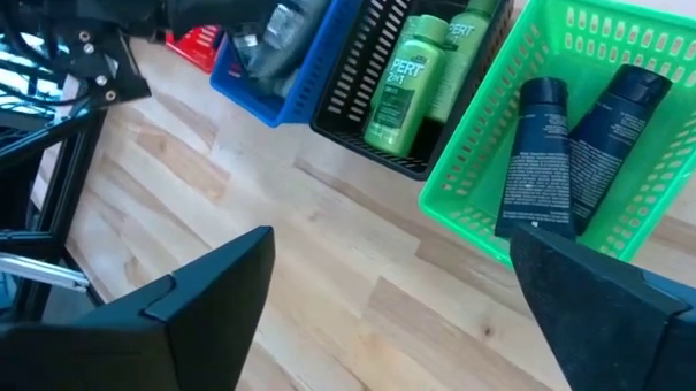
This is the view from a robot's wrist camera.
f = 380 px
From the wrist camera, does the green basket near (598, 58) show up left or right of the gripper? right
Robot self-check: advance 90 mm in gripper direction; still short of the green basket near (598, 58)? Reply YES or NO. YES
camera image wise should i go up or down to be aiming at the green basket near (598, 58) up
